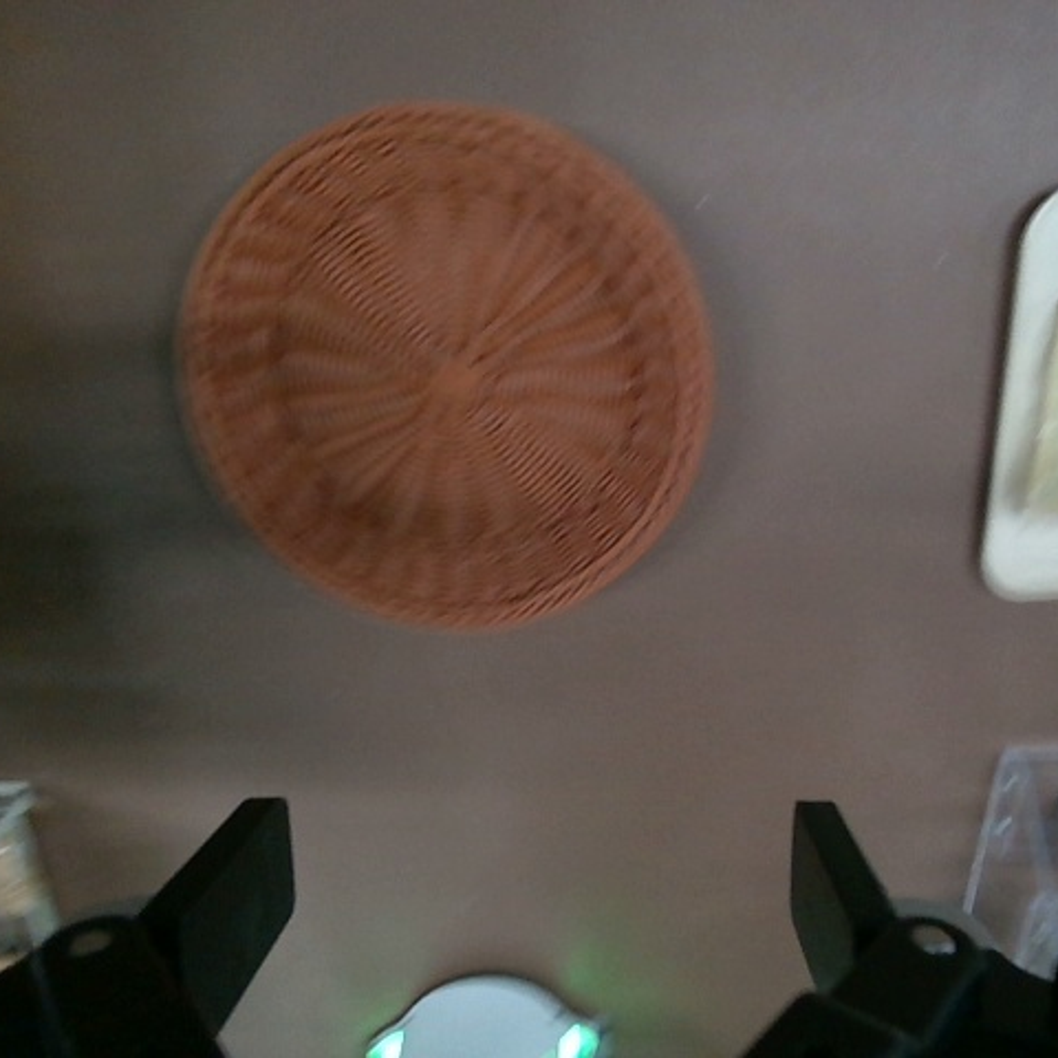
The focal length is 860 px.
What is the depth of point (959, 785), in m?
0.659
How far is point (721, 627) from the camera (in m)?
0.601
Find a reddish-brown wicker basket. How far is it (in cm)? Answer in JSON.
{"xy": [446, 336], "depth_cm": 50.9}
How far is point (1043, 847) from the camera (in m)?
0.671
